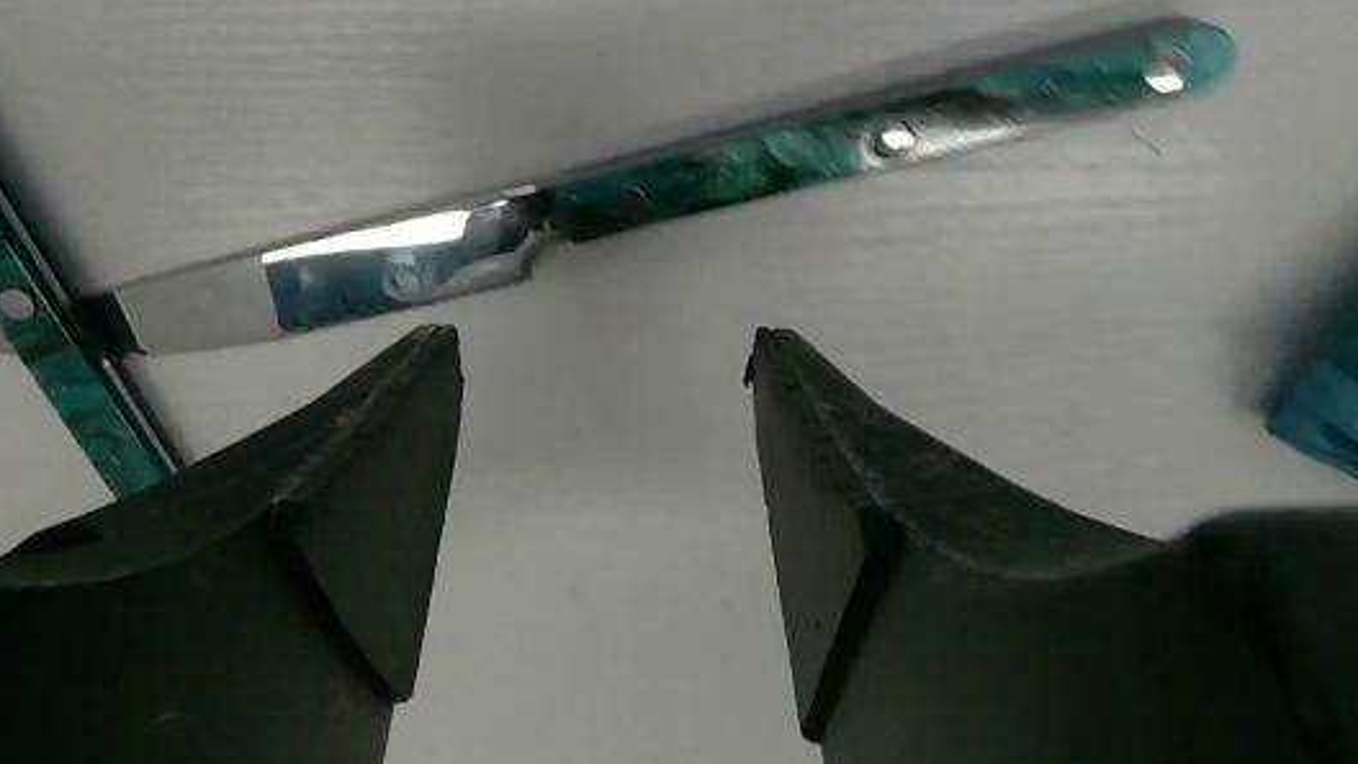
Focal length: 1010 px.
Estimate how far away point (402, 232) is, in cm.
18.3
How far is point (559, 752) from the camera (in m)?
0.23
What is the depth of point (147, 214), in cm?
18.1
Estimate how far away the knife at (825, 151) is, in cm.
18.2
